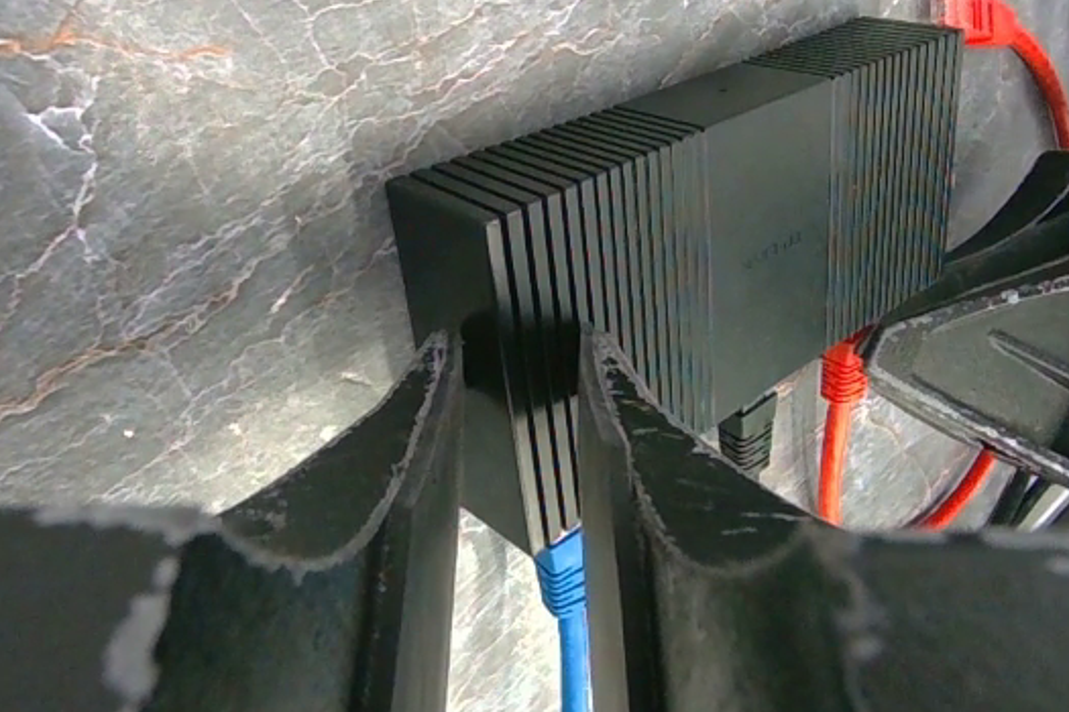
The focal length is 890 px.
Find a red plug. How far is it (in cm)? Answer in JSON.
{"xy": [976, 5], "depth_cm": 25.0}
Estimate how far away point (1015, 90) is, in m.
0.289
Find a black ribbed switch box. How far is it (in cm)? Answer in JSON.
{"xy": [711, 220], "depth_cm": 16.2}
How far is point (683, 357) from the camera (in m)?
0.167
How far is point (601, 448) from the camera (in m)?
0.102
